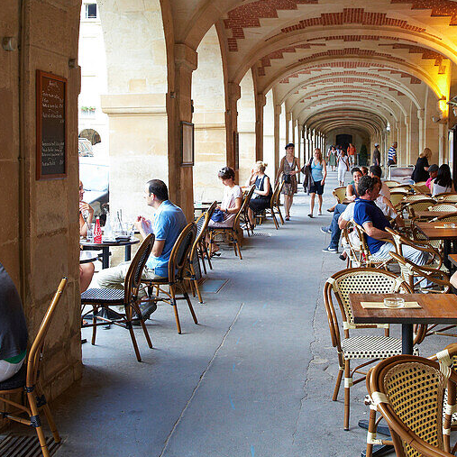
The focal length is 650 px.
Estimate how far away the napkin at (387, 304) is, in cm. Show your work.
Opposite edges: (360, 303), (418, 303)
True size: about 30.3 cm
Apparent size = 418 - 360 = 58 px
Depth = focal length * true size / apparent size = 650 * 30.3 / 58 = 339.6 cm
